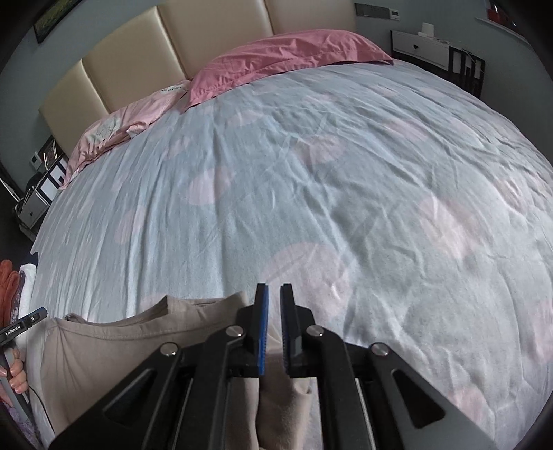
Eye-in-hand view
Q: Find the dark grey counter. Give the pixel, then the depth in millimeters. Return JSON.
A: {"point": null, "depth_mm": null}
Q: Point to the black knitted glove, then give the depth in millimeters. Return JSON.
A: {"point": null, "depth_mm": null}
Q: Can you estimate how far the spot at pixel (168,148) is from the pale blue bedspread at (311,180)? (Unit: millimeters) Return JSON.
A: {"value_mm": 331}
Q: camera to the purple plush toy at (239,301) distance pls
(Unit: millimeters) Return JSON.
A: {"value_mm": null}
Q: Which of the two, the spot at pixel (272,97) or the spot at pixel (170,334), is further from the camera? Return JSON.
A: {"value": "spot at pixel (272,97)"}
